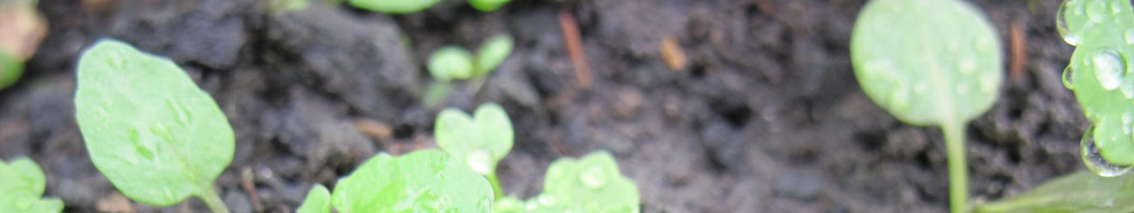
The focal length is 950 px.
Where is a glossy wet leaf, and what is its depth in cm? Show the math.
Position in the image: (149, 125)
Edges: (83, 54), (211, 191)
Size in pixels = √((211 - 83)² + (191 - 54)²) = 187 px
Real size ≈ 2.1 cm
Distance from the camera = focal length × real size / size in pixels = 950 × 2.1 / 187 = 10.7 cm
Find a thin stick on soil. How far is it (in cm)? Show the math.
Position in the image: (575, 48)
Edges: (563, 10), (587, 87)
Size in pixels = √((587 - 563)² + (87 - 10)²) = 81 px
Real size ≈ 1.4 cm
Distance from the camera = focal length × real size / size in pixels = 950 × 1.4 / 81 = 16.4 cm
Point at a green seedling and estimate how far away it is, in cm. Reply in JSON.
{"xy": [476, 138], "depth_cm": 11.9}
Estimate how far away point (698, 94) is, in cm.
16.0
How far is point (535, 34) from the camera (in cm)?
16.3
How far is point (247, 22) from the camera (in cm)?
14.0
